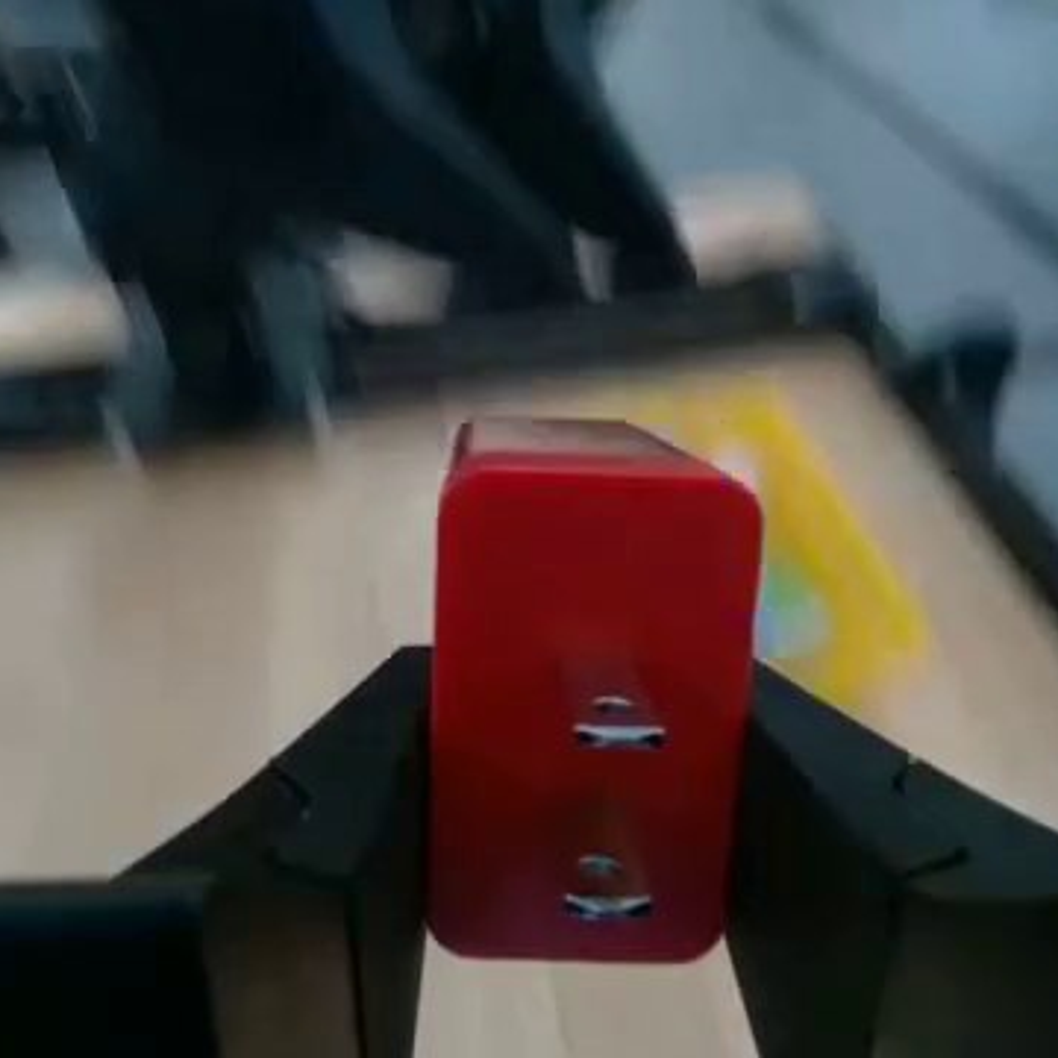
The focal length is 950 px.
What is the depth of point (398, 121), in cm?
17.6
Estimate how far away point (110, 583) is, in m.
0.460
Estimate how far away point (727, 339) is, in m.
0.555
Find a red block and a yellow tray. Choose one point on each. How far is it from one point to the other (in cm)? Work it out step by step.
Red block: at (598, 530), depth ≈ 7.9 cm
Yellow tray: at (841, 615), depth ≈ 37.7 cm
Gap across the image ≈ 13.8 cm
Depth gap = 37.7 - 7.9 = 29.8 cm
Straight-line distance = √(gap across the image² + depth gap²) = √(13.8² + 29.8²) = 32.8 cm
